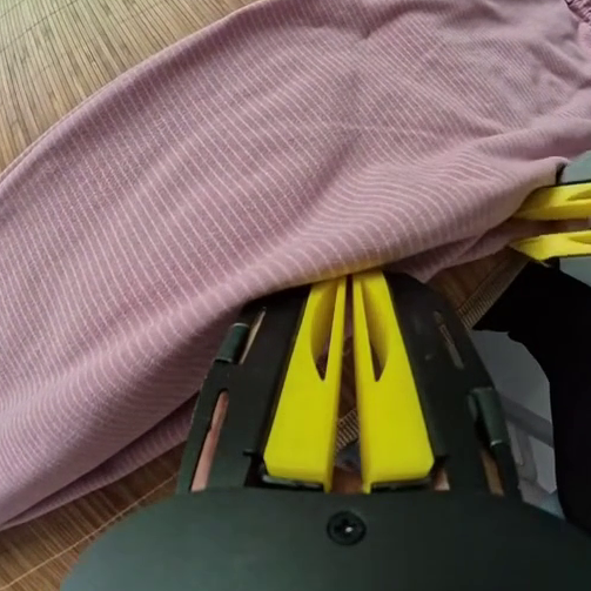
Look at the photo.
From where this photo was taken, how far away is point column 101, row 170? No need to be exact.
0.18 m
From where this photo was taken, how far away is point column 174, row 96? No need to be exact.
0.18 m
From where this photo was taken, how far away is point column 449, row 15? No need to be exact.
0.20 m
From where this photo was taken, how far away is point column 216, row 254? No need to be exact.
0.18 m
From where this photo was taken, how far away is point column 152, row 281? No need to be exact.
0.17 m
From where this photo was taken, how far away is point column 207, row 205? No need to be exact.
0.18 m
